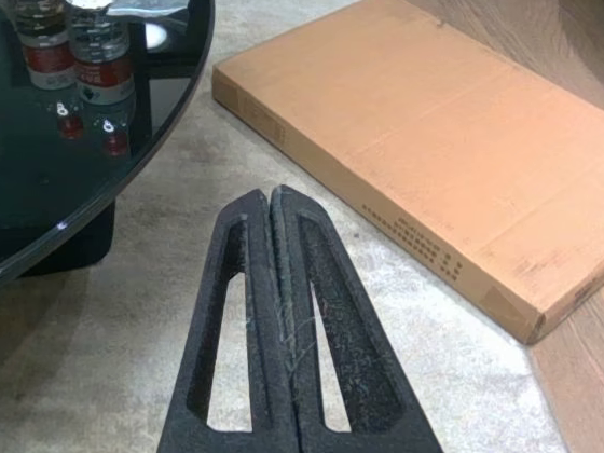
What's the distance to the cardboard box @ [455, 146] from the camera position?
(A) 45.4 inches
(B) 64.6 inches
(A) 45.4 inches
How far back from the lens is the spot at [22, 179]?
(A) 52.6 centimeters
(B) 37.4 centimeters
(A) 52.6 centimeters
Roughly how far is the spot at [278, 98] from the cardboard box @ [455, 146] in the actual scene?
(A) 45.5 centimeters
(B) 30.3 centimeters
(B) 30.3 centimeters
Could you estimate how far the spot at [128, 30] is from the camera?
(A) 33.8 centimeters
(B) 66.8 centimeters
(B) 66.8 centimeters
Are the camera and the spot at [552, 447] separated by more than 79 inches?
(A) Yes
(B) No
(B) No
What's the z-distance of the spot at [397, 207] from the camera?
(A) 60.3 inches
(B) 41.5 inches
(B) 41.5 inches
